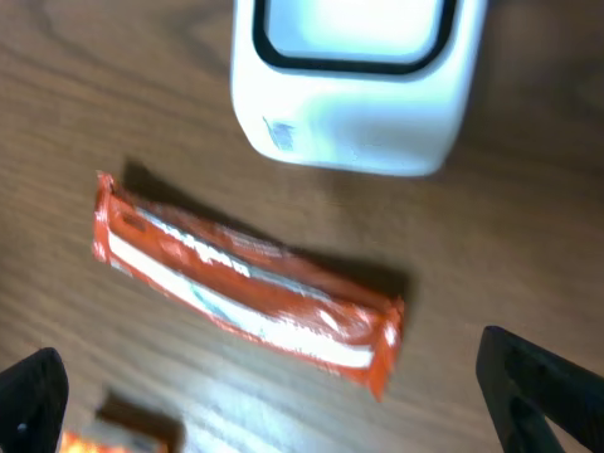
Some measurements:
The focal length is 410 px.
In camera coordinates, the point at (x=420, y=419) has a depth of 20 centimetres.
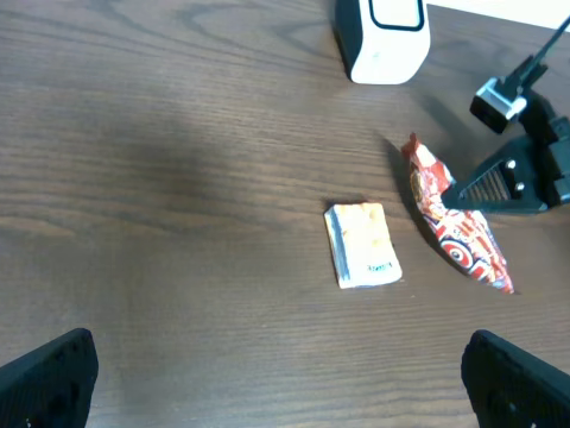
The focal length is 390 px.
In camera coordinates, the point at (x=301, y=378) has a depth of 31 centimetres.
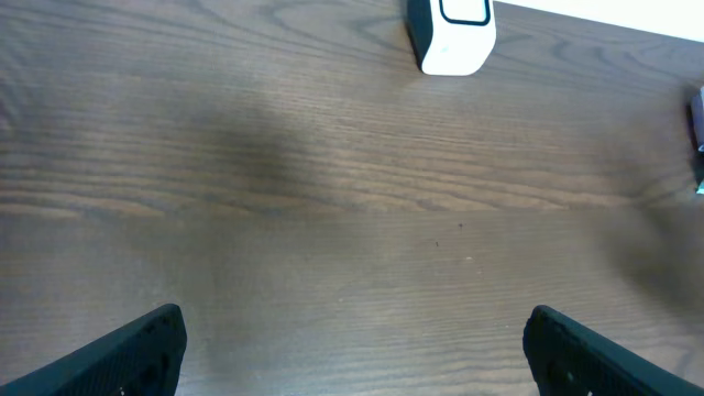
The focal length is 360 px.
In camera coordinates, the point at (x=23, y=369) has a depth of 24 centimetres.
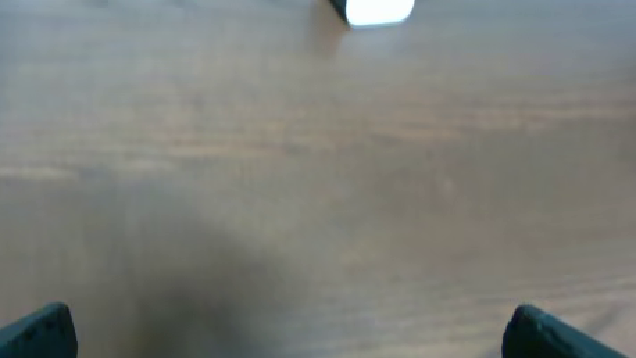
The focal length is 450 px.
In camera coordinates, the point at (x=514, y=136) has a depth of 44 centimetres.
